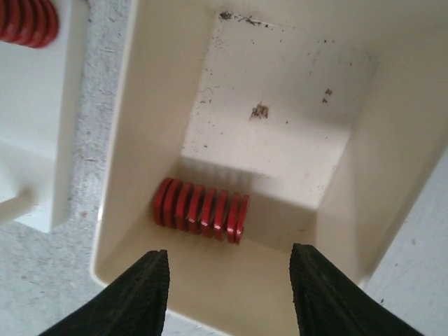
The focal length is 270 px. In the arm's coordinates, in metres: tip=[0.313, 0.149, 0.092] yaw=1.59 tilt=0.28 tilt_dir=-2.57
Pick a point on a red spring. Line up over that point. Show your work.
Red spring: at (185, 206)
Spot straight below the gripper: (241, 201)
Error right in the picture ≈ -0.031 m
Error up in the picture ≈ -0.002 m
Picture right, in the arm's axes = (cos(yaw), sin(yaw)) = (cos(1.59), sin(1.59)) = (-0.019, 1.000)
Picture up, in the arm's axes = (-sin(yaw), cos(yaw)) = (-1.000, -0.019)
Move = error right · picture right + error up · picture up = -0.031 · (-0.019, 1.000) + (-0.002) · (-1.000, -0.019) = (0.003, -0.031) m
Goal = tip + move = (0.313, 0.149) + (0.003, -0.031) = (0.316, 0.118) m
Length of the move = √(0.003² + (-0.031)²) = 0.031 m
Lined up to begin with (within 0.02 m)? 0.031 ≥ 0.02, so no
